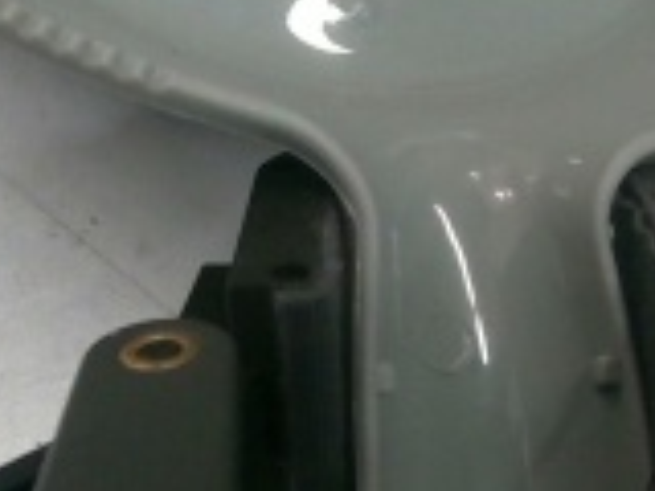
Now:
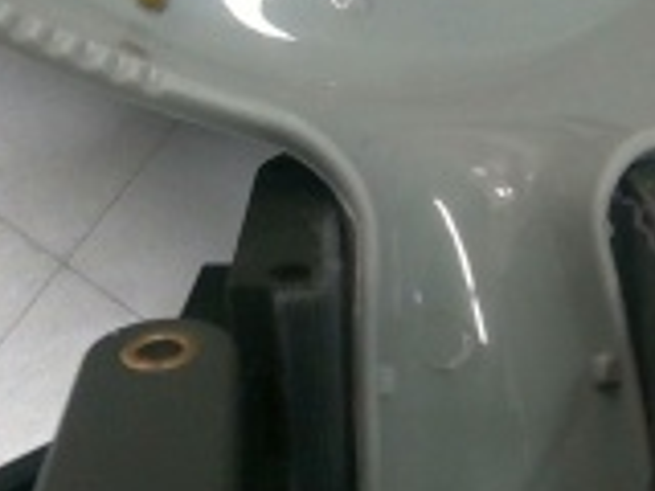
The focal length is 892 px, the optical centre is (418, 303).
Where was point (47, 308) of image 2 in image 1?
hidden
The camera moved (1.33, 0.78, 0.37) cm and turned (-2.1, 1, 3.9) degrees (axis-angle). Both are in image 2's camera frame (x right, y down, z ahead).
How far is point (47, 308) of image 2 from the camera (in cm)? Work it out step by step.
Match in image 1: hidden, so can't triangulate
Depth ≈ 11.0 cm
